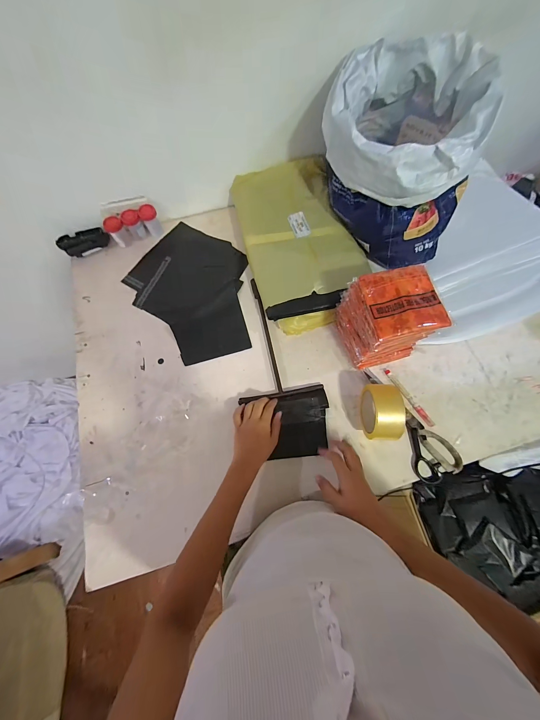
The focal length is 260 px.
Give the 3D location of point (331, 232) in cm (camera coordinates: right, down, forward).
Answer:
(14.9, -30.6, 63.3)

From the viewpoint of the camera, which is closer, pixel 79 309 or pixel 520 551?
pixel 79 309

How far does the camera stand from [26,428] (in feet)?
4.153

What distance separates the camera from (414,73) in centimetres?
51.4

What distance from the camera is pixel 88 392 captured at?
580 mm

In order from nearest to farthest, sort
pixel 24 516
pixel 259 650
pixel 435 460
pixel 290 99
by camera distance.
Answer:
pixel 259 650
pixel 435 460
pixel 290 99
pixel 24 516

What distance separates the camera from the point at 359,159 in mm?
458

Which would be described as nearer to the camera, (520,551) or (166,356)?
(166,356)

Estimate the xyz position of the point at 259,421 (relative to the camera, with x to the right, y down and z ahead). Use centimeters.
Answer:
(-1.9, 11.4, 48.5)

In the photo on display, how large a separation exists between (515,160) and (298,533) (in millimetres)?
1454

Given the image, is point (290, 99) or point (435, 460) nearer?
point (435, 460)

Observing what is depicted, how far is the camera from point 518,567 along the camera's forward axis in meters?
0.723

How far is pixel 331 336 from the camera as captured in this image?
24.14 inches

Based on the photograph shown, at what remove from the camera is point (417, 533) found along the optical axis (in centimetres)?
81.3

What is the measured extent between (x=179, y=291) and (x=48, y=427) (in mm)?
1159

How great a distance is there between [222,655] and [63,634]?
147.6 centimetres

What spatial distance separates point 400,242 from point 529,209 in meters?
0.460

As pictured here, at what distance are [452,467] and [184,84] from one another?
37.95 inches

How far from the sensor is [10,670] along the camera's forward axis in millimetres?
954

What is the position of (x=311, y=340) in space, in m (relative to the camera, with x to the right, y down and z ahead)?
(0.096, -0.046, 0.613)

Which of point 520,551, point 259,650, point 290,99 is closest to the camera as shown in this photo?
point 259,650

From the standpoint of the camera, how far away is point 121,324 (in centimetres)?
63.2

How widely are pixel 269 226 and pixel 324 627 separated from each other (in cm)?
79.2
